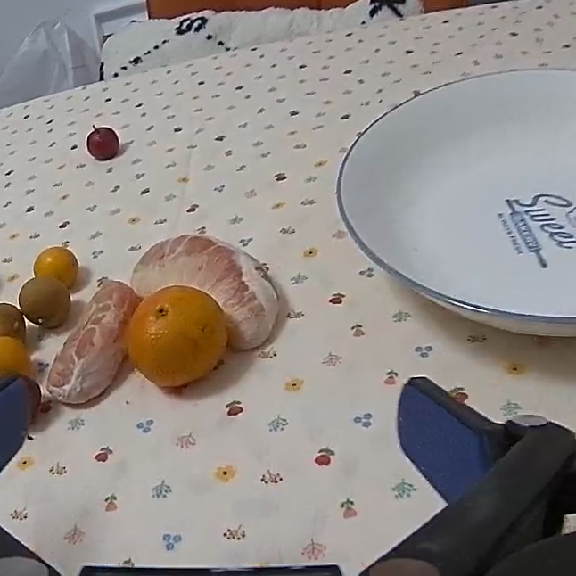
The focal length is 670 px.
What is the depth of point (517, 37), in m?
0.473
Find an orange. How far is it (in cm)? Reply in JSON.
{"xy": [176, 335], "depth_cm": 26.0}
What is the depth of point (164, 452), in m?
0.249
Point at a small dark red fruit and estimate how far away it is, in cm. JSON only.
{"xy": [102, 141], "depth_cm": 47.6}
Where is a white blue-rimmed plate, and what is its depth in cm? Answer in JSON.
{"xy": [380, 206], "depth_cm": 30.5}
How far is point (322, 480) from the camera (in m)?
0.220
